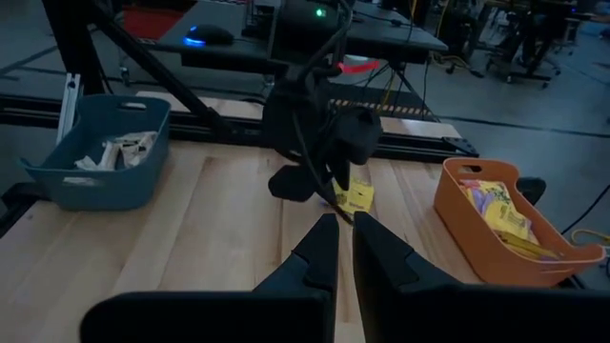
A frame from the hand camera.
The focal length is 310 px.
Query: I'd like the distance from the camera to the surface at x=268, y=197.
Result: By my estimate, the surface at x=268, y=197 is 48.4cm from the camera.
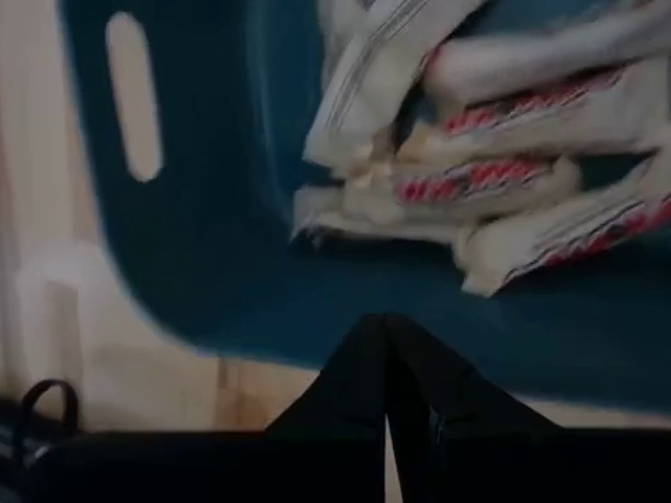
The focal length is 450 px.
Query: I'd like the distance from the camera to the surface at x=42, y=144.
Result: By my estimate, the surface at x=42, y=144 is 23.2cm from the camera.
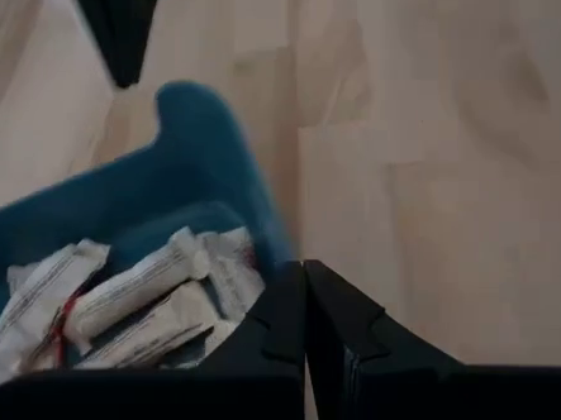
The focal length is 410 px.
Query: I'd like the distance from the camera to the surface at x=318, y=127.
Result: By my estimate, the surface at x=318, y=127 is 25.6cm from the camera.
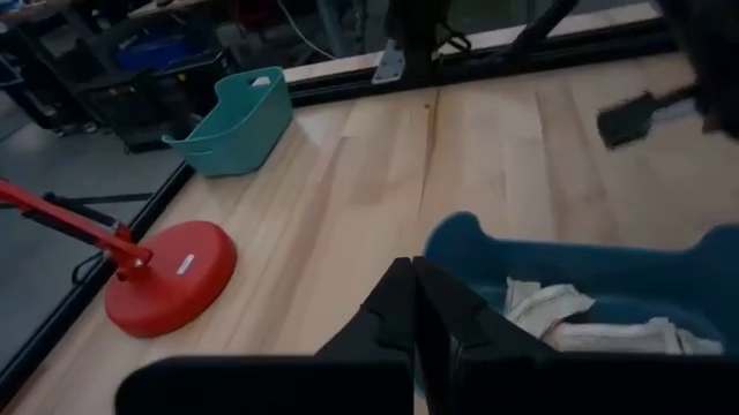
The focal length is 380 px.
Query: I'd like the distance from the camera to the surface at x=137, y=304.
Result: By my estimate, the surface at x=137, y=304 is 38.6cm from the camera.
